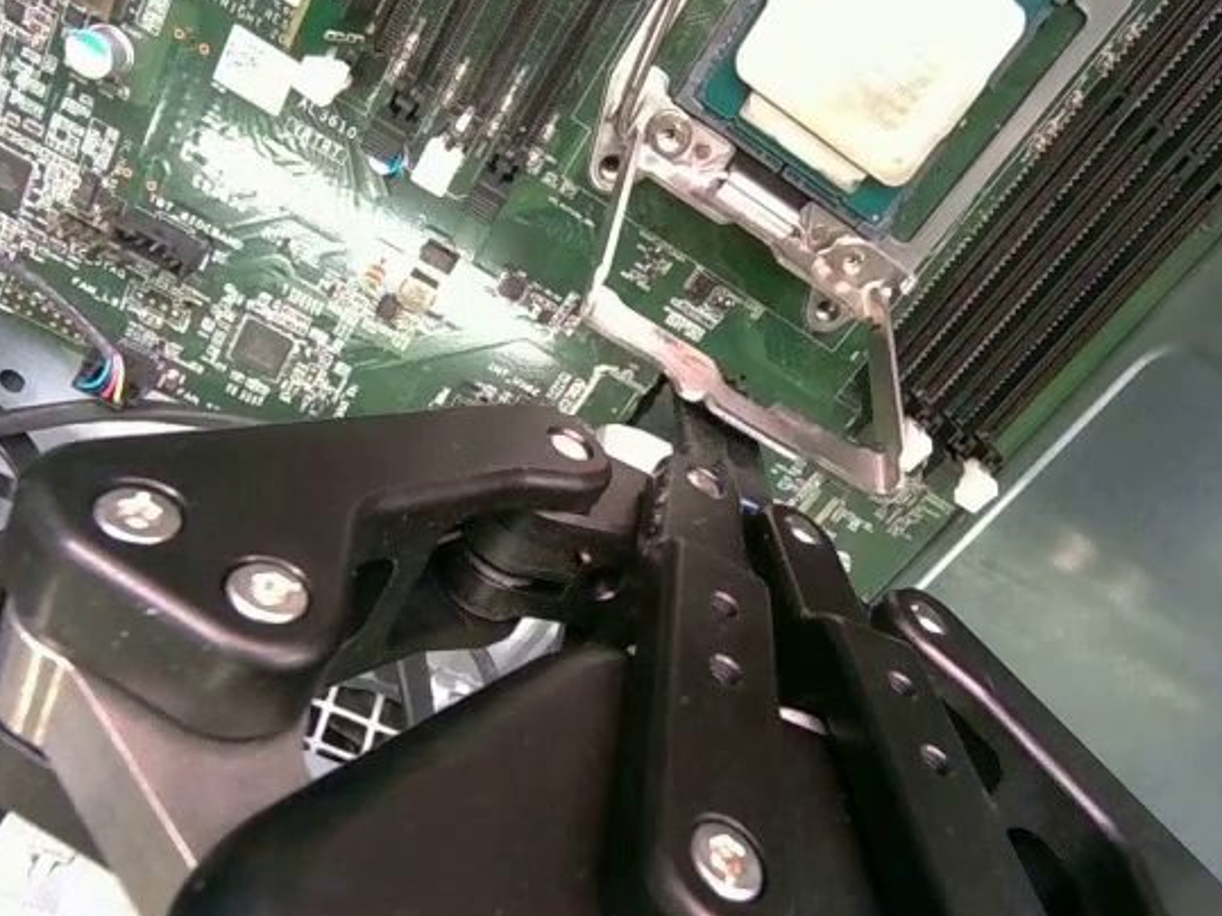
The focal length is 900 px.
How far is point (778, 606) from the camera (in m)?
0.112
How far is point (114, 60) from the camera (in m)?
0.164
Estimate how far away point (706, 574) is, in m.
0.097
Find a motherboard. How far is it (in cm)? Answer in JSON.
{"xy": [880, 177], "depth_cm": 17.5}
